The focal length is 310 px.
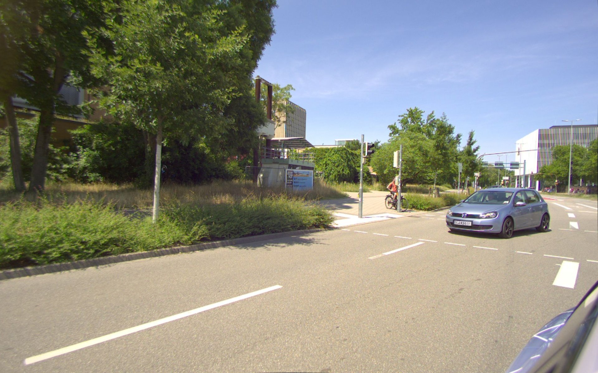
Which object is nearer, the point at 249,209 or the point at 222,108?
the point at 222,108

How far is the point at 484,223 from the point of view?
9014mm

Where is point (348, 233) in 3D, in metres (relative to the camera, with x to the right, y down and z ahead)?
(1.62, 1.48, 9.31)

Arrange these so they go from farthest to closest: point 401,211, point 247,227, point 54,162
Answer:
1. point 54,162
2. point 401,211
3. point 247,227

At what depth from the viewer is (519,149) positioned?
36.0 metres

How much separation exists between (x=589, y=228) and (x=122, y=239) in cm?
1487

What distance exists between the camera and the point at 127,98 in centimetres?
686

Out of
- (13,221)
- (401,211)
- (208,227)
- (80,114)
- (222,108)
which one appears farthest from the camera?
(401,211)

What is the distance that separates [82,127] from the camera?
2336 cm

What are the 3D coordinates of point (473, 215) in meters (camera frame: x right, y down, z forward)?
(5.42, 0.96, 9.39)

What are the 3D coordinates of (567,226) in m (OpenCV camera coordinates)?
(9.95, 1.55, 11.31)

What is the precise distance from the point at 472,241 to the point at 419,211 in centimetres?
864

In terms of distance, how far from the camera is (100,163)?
21.5m

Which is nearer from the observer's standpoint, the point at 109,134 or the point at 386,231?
the point at 386,231

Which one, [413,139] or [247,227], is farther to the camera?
[413,139]

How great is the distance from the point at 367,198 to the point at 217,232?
1752cm

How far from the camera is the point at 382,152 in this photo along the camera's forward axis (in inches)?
1603

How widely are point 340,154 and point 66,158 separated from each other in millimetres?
32994

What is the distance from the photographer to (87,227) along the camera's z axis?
19.1ft

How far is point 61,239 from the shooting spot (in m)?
5.39

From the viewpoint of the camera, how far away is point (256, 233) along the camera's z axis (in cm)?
835

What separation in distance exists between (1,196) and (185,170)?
491 inches

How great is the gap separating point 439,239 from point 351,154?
139 ft
